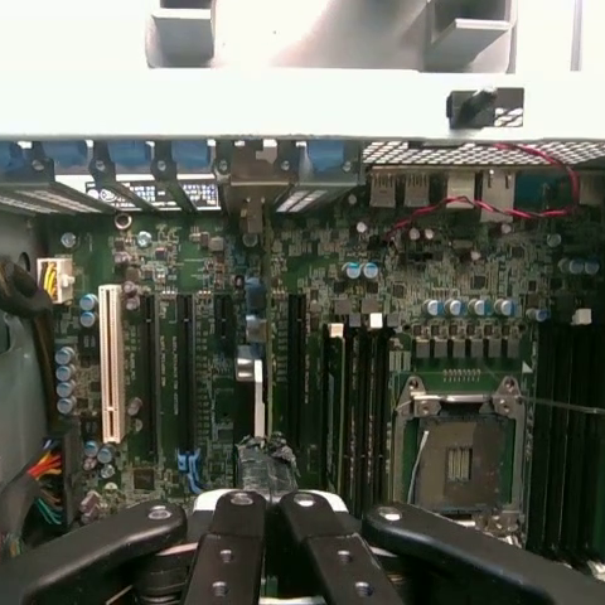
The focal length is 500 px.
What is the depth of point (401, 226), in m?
0.246
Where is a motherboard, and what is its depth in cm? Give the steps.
Location: (357, 339)
Opposite edges: (55, 330), (542, 367)
Apparent size = sqrt((542 - 55)**2 + (367 - 330)**2) = 488 px
Real size ~ 27.6 cm
Depth = focal length * real size / apparent size = 500 * 27.6 / 488 = 28.3 cm
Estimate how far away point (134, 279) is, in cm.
27.3
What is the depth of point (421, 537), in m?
0.092
